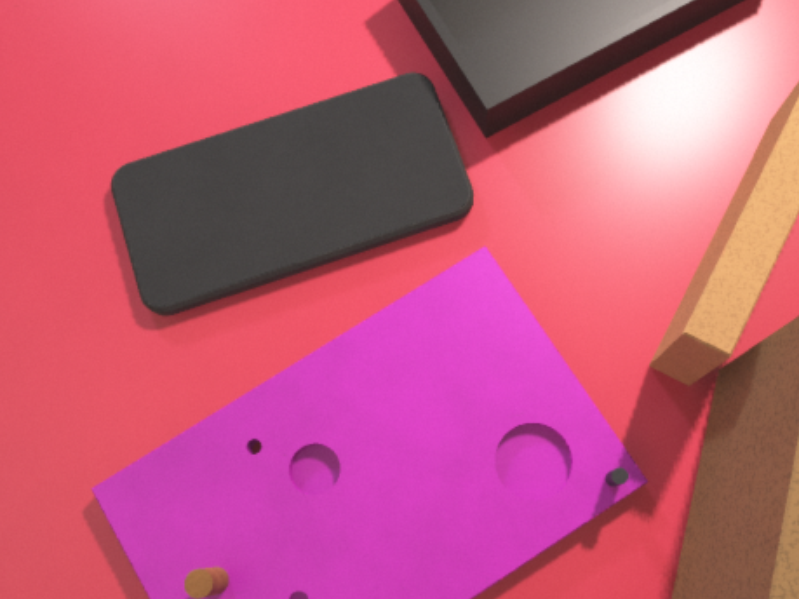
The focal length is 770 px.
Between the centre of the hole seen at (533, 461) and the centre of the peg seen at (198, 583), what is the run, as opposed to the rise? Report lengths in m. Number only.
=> 0.13
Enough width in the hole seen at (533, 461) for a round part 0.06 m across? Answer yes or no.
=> No.
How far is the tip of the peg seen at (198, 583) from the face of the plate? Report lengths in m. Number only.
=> 0.02
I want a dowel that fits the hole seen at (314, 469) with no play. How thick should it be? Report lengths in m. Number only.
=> 0.02
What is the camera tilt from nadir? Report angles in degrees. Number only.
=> 18
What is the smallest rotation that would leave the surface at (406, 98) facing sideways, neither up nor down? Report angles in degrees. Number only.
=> 90
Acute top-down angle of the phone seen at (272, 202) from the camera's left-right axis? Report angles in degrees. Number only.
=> 18
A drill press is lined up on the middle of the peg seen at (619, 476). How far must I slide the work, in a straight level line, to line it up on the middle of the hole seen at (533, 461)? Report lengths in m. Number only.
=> 0.03
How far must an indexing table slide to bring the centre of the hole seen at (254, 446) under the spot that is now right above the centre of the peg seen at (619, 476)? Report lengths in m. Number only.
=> 0.14
